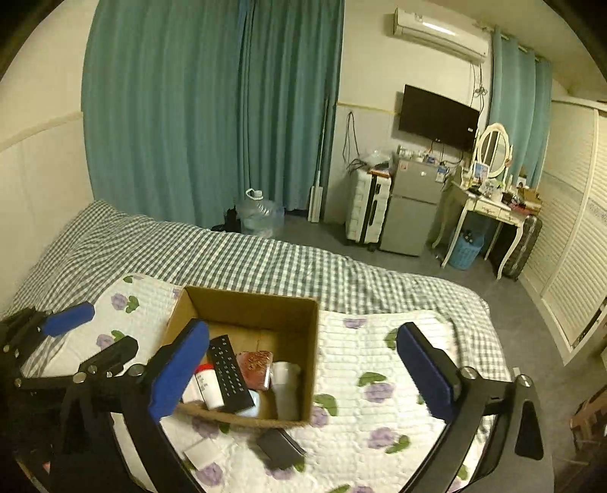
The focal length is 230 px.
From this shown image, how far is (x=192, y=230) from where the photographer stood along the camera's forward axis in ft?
2.09

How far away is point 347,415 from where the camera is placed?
0.991ft

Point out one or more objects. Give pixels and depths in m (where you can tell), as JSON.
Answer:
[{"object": "white card", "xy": [203, 453]}, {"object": "open cardboard box", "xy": [312, 341]}, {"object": "dressing table", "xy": [489, 209], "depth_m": 1.381}, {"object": "water jug", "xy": [262, 216]}, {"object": "clear cup", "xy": [285, 387]}, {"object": "red cap", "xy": [204, 367]}]

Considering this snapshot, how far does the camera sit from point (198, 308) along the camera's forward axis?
1.244 ft

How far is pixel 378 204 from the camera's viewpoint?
1674mm

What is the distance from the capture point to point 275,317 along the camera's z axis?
0.38 metres

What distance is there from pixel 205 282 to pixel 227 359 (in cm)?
19.4

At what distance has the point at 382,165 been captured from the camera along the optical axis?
156.3cm

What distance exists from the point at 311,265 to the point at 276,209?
1271mm

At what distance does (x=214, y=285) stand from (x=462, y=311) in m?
0.57

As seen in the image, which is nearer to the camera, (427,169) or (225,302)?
(225,302)

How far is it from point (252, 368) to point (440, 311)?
402 mm

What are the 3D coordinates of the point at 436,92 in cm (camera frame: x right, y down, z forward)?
(112.5, -137.2, 138.6)

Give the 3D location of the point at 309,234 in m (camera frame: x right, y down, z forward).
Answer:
(0.055, -0.180, 2.084)

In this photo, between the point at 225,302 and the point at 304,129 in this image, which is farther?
the point at 304,129

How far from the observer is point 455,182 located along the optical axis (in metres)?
1.63

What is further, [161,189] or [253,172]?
[253,172]

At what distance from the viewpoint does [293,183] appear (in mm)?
2178
